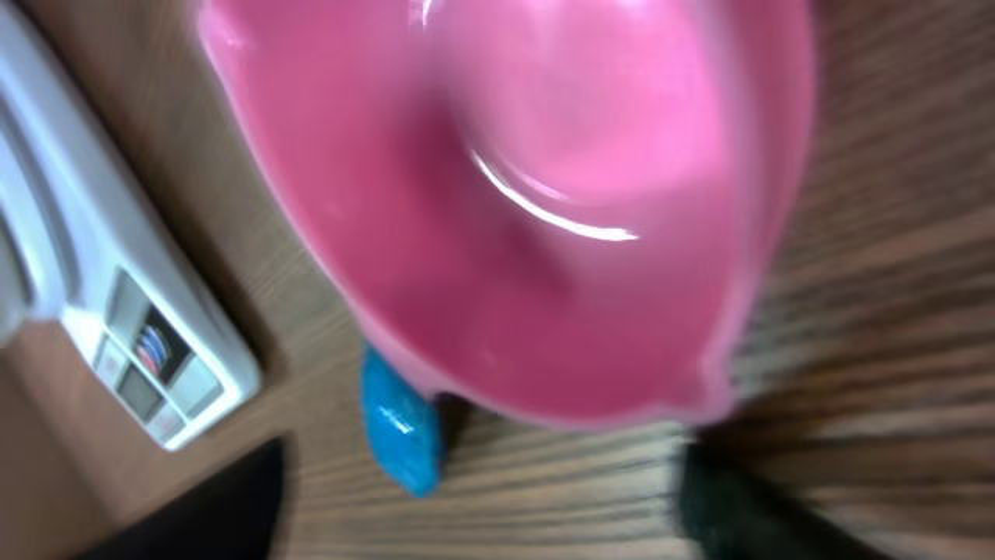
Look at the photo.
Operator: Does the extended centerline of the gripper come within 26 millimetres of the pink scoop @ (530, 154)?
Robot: No.
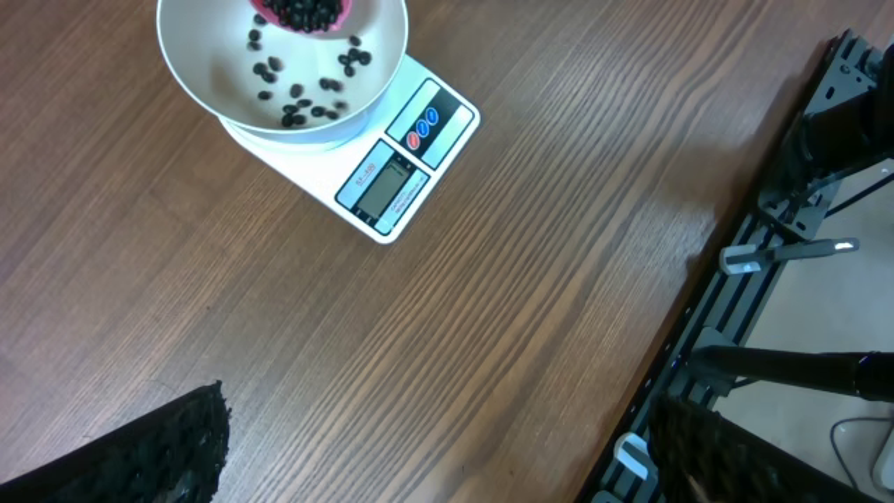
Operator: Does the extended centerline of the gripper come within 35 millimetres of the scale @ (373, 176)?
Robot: No.
